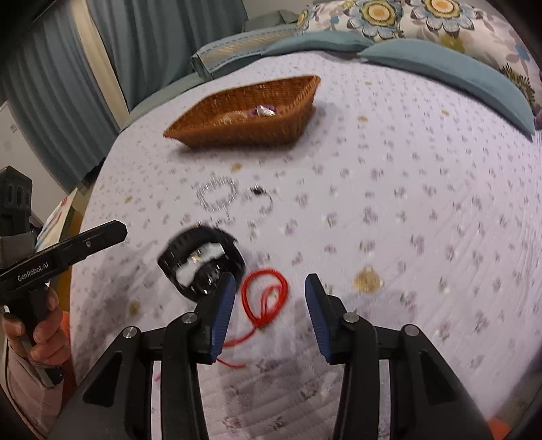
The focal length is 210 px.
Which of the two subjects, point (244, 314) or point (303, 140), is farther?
point (303, 140)

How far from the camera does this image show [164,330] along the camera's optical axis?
66 millimetres

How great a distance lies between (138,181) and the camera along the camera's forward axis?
35.4cm

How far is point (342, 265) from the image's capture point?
0.158m

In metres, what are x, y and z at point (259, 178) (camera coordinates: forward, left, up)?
(0.262, 0.014, 0.060)

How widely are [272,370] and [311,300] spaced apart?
0.219 feet

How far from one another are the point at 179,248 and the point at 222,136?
0.237 meters

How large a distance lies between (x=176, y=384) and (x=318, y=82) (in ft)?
1.278

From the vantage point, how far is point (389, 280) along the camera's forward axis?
5.40 inches

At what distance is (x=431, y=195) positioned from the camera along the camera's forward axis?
0.554 feet

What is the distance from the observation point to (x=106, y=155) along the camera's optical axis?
1.719 m

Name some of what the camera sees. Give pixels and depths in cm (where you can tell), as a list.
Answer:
- dark stone (259, 191): 24.6 cm
- red cord bracelet (266, 296)
- silver bead bracelet (218, 194)
- brown wicker basket (210, 125): 28.2 cm
- black watch (200, 260): 20.1 cm

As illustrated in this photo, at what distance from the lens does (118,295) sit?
192 millimetres

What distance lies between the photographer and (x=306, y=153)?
0.881ft

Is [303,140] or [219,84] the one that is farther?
[219,84]

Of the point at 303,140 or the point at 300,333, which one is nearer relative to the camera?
the point at 300,333

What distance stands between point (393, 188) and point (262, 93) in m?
0.335

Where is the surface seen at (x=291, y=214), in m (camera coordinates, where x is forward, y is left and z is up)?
(0.209, -0.021, 0.011)
